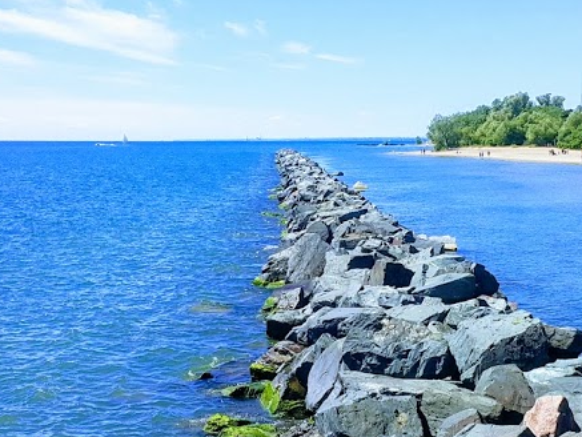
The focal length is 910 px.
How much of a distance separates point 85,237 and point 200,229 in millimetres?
6255

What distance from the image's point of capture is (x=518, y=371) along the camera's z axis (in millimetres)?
13359

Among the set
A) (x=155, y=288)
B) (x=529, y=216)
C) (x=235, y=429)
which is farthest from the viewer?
(x=529, y=216)

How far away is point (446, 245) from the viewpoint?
120ft

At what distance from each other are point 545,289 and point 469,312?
1282 centimetres

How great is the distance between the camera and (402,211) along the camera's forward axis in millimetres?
66668

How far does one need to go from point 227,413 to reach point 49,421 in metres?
3.29

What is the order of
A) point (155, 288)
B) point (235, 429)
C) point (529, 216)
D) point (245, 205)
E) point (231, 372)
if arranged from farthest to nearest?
point (245, 205)
point (529, 216)
point (155, 288)
point (231, 372)
point (235, 429)

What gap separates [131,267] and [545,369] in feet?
87.9

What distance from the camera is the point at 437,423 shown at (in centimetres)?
1280

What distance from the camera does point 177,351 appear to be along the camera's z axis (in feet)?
75.8

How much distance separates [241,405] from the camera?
18.3 meters

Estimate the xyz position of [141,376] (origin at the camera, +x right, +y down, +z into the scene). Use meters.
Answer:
(-3.28, 3.53, 20.81)

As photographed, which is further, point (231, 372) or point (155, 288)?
point (155, 288)

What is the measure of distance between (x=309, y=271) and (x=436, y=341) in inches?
595

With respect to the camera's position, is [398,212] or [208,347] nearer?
[208,347]

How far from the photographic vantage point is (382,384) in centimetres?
1432

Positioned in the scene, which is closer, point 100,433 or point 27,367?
point 100,433

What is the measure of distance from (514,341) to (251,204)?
195ft

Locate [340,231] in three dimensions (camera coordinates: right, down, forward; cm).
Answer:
(210, 54, 3857)

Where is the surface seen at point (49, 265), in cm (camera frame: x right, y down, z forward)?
(-1013, 206, 4047)

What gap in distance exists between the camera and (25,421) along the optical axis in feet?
58.7

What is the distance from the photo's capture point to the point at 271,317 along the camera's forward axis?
77.1 feet
